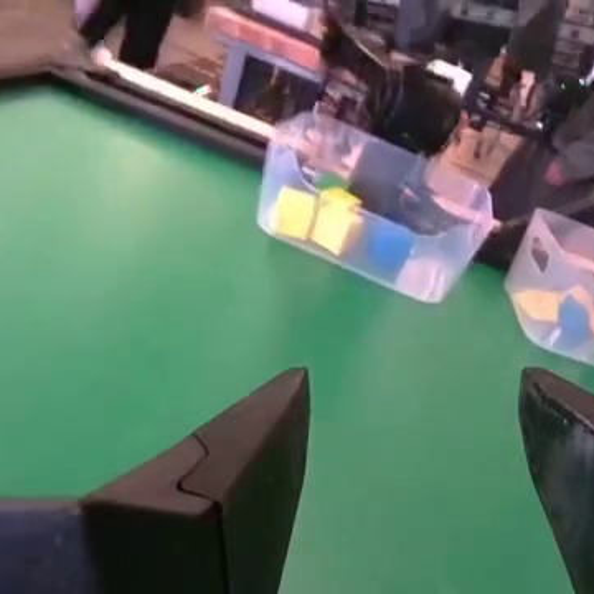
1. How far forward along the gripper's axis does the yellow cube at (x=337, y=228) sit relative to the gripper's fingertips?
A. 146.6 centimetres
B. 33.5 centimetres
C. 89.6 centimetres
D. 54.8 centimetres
B
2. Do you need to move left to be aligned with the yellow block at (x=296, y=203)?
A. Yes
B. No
A
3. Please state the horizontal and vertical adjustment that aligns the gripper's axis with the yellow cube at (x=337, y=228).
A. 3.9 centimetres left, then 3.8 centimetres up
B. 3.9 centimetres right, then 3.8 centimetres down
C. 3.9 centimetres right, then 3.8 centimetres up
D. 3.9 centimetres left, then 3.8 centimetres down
D
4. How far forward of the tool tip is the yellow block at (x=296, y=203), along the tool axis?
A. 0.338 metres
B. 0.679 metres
A
